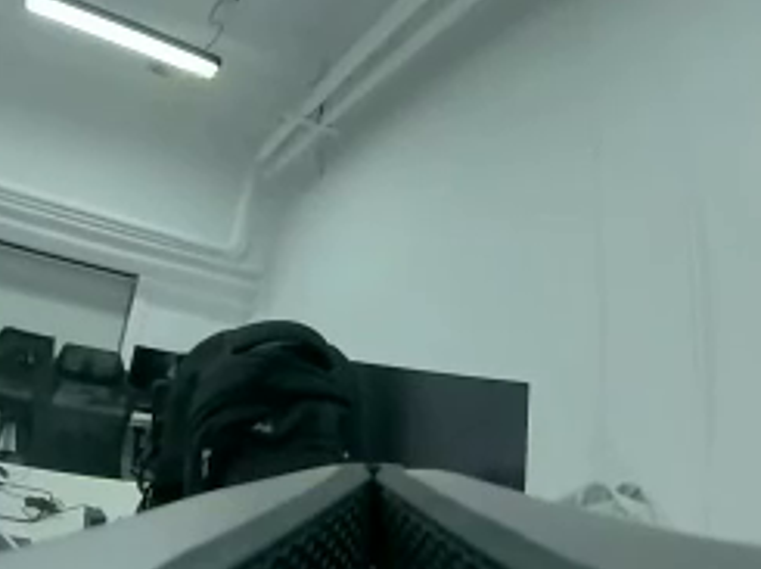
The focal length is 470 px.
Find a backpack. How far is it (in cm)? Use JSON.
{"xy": [253, 396], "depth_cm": 62.4}
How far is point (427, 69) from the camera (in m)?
2.45
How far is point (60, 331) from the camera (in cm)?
324.2
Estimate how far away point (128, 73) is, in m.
3.18
